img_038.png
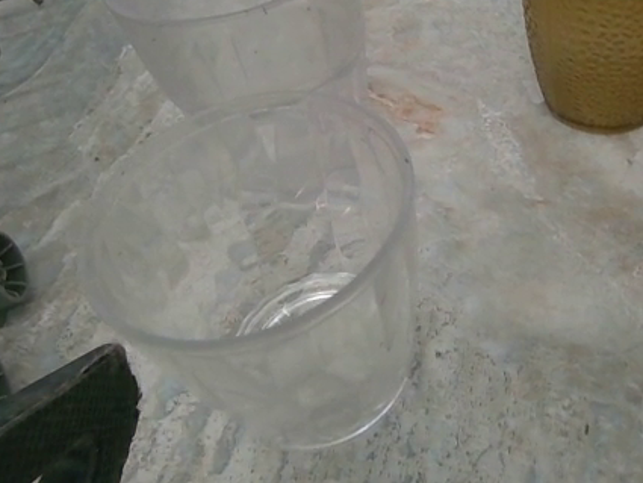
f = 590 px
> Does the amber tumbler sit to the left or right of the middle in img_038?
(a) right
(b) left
(a)
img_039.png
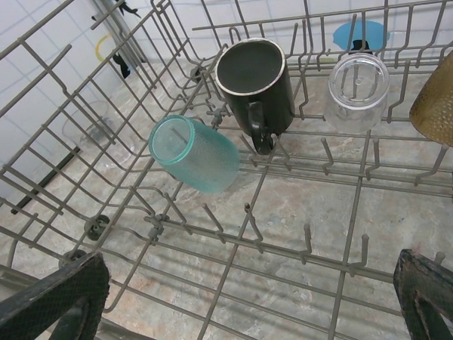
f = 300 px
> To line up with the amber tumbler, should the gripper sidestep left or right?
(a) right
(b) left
(a)
